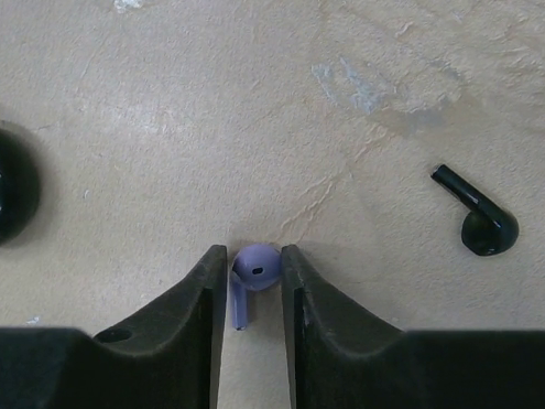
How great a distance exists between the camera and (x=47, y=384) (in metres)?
0.032

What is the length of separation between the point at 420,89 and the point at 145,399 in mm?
124

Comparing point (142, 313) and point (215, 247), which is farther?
point (215, 247)

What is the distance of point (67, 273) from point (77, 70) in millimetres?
77

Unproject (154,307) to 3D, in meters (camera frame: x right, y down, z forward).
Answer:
(-0.025, 0.022, 0.091)

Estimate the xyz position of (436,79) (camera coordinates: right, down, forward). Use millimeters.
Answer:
(52, -40, 139)

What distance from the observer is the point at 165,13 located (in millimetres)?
146

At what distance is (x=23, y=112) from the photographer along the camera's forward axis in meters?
0.158

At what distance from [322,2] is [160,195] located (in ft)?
0.280

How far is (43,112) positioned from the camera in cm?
15.7

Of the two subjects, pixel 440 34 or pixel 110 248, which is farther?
pixel 110 248

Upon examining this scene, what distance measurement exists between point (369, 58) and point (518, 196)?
65 millimetres

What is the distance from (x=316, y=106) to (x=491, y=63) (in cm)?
5.6

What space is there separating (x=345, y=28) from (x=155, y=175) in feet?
0.268

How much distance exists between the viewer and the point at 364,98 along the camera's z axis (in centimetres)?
14.3

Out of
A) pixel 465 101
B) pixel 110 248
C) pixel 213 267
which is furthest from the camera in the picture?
pixel 110 248

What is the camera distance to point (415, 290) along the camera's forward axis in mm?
150

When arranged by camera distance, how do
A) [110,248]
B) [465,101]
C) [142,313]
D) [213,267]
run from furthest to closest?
[110,248] → [465,101] → [213,267] → [142,313]

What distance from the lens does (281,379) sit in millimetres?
161

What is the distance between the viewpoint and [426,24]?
0.137 meters

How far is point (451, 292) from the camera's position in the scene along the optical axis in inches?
5.83

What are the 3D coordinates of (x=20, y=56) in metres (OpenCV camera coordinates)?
(-0.093, -0.054, 0.155)
